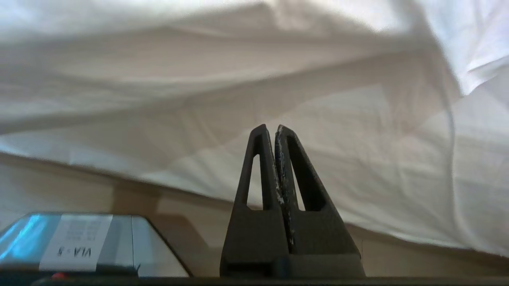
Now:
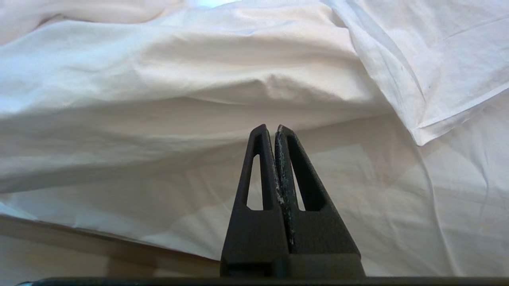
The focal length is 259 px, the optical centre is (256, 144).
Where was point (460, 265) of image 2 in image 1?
[463, 211]
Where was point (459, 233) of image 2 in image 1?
[472, 184]
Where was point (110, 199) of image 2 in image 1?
[101, 138]
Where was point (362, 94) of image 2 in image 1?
[398, 23]
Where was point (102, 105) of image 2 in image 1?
[47, 40]
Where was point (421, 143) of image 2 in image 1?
[467, 92]
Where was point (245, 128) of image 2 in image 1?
[246, 68]
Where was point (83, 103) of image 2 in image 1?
[17, 37]
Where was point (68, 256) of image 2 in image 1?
[74, 185]
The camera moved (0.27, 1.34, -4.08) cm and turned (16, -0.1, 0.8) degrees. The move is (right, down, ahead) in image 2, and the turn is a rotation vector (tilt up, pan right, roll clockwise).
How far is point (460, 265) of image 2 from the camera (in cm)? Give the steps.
Match in image 1: (463, 211)
Lens distortion: small
Corrected for the turn = (463, 211) rotated by (-16, 0.1, -0.8) degrees = (491, 293)
Parallax in x = 491 − 460 = 31 px
Pixels from centre = 491 − 256 = 235 px
Depth = (focal length × move right − pixels from centre × move ahead) / parallax = (259 × 0.27 − 235 × (-4.08)) / 31 = (69.93 − (-958.8)) / 31 = 1028.73 / 31 = 33.2 cm
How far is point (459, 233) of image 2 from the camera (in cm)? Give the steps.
Match in image 1: (472, 184)
Lens distortion: small
Corrected for the turn = (472, 184) rotated by (-16, 0.1, -0.8) degrees = (493, 260)
Parallax in x = 493 − 459 = 34 px
Pixels from centre = 493 − 256 = 237 px
Depth = (focal length × move right − pixels from centre × move ahead) / parallax = (259 × 0.27 − 237 × (-4.08)) / 34 = (69.93 − (-966.96)) / 34 = 1036.89 / 34 = 30.5 cm
